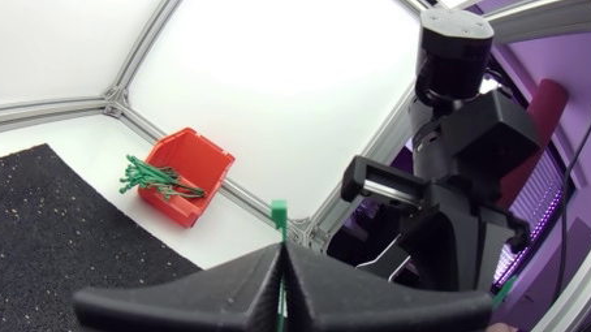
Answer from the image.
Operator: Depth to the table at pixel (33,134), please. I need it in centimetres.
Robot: 41.5 centimetres
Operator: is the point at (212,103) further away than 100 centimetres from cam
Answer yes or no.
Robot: no
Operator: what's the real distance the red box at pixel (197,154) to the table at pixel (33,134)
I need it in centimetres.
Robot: 39.9 centimetres
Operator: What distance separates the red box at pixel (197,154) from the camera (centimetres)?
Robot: 69.4 centimetres
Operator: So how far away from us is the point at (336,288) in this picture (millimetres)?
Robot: 56 millimetres
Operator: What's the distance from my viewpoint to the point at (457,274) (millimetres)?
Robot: 134 millimetres
